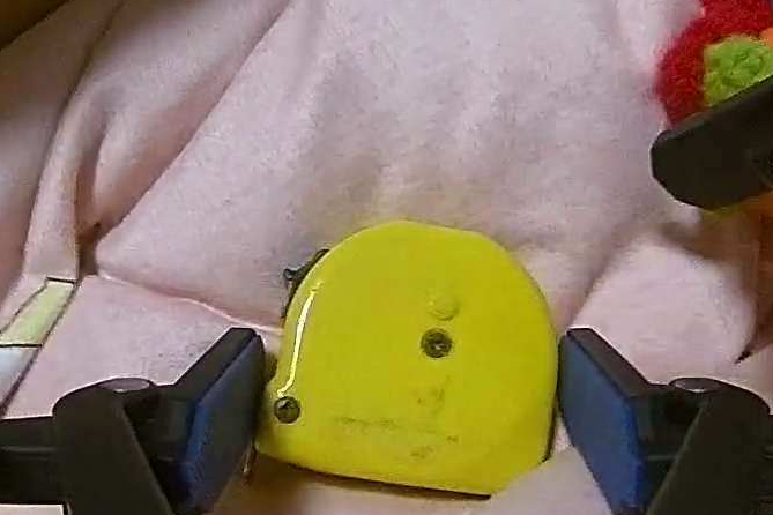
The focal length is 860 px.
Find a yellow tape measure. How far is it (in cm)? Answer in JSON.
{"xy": [415, 373], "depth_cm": 13.5}
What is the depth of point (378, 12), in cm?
17.8
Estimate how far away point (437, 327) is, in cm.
13.8
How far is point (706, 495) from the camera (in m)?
0.075
